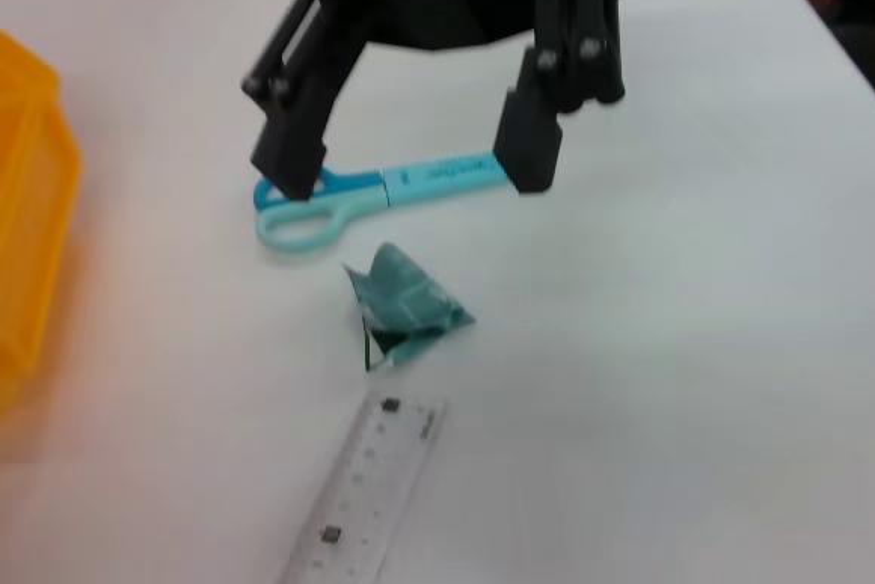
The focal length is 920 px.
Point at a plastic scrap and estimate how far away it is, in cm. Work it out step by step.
Location: (405, 314)
Endpoints: (374, 258), (423, 349)
Size in pixels = √((423 - 374)² + (349 - 258)²) = 103 px
Physical size ≈ 3.8 cm
Depth = focal length × physical size / size in pixels = 920 × 3.8 / 103 = 33.9 cm
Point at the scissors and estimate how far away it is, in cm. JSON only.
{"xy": [379, 186], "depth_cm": 37.9}
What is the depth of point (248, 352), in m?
0.332
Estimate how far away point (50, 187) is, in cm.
34.2
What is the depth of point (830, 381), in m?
0.307
